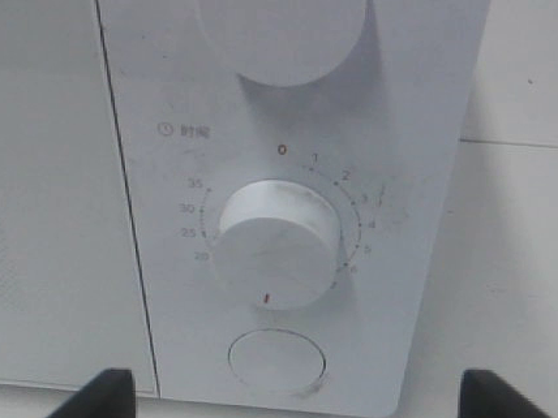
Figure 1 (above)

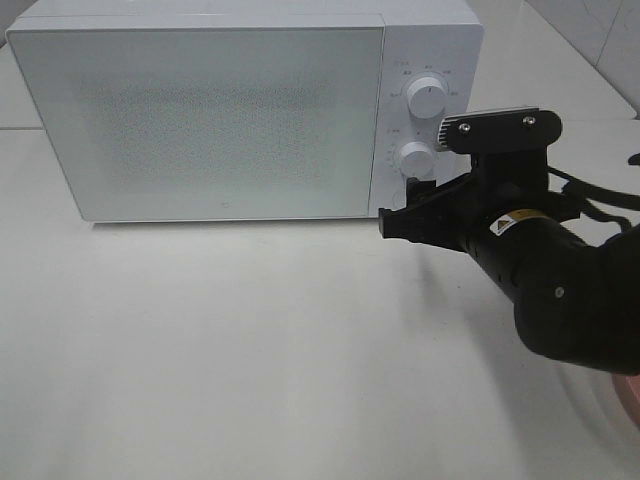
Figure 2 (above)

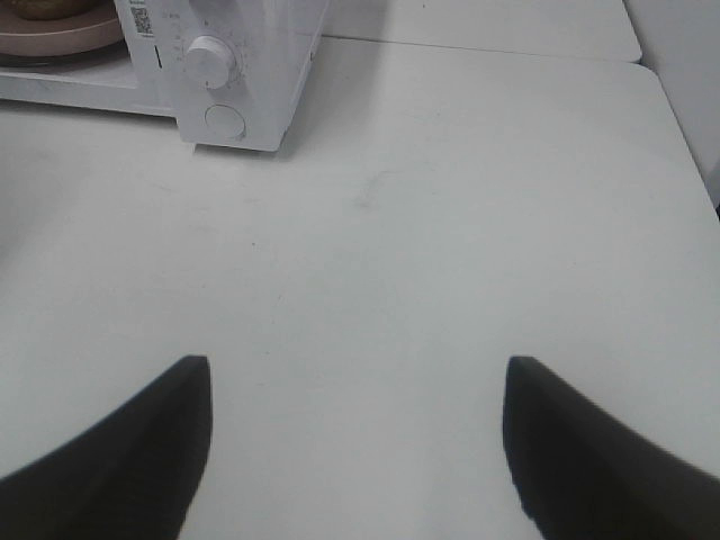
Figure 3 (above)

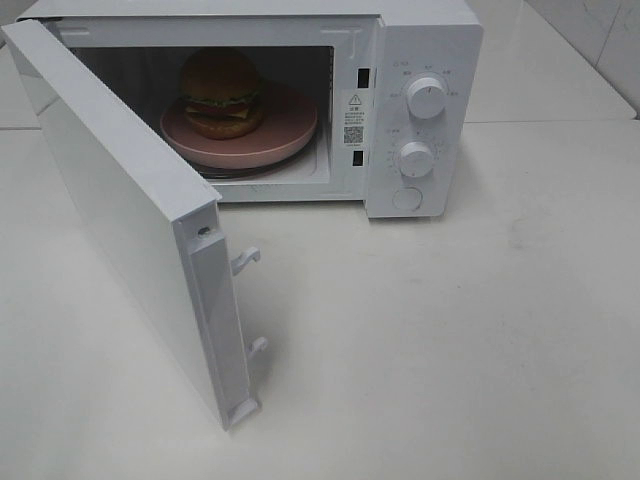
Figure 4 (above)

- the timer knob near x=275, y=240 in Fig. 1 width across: 3.4 cm.
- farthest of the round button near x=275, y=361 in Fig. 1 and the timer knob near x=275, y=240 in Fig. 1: The round button.
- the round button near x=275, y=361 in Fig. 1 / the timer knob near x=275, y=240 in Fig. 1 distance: 7.3 cm.
